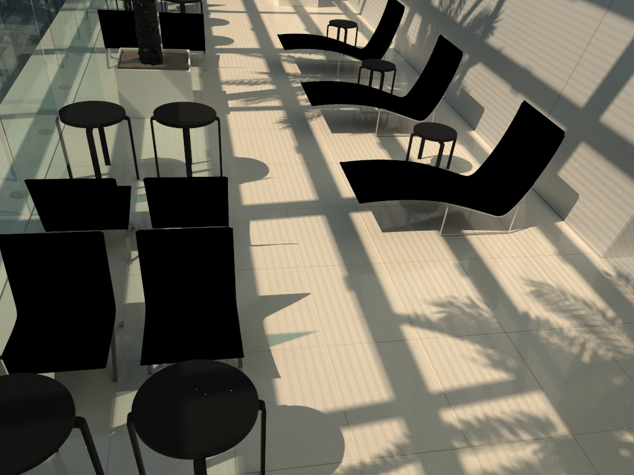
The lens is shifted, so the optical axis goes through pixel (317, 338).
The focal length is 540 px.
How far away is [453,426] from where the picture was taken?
13.0 ft

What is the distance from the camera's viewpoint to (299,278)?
5154mm

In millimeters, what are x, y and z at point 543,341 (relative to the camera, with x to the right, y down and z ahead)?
(1993, 29, 4755)

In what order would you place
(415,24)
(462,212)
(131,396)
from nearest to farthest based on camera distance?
(131,396), (462,212), (415,24)

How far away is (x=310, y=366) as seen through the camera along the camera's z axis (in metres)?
4.31

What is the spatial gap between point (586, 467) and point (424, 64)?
8.67m

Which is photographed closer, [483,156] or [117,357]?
[117,357]

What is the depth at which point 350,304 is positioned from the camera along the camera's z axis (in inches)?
194

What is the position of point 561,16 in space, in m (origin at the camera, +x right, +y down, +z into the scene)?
(3.06, -4.02, 6.75)

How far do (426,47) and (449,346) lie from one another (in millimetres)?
7763

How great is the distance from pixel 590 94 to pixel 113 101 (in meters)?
6.49

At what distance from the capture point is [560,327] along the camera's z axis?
4917mm

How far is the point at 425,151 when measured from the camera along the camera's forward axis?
757 cm

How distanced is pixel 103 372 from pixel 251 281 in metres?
1.61

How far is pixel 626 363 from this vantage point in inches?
182

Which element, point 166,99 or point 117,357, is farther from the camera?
point 166,99

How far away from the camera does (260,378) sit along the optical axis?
417 centimetres

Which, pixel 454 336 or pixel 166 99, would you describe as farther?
pixel 166 99

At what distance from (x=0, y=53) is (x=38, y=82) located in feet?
1.09

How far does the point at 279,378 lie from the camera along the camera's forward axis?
4185 mm

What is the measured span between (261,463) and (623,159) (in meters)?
5.02

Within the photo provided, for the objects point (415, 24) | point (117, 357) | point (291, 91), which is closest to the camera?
point (117, 357)

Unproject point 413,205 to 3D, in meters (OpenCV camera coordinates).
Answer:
(1.14, -1.58, 6.41)
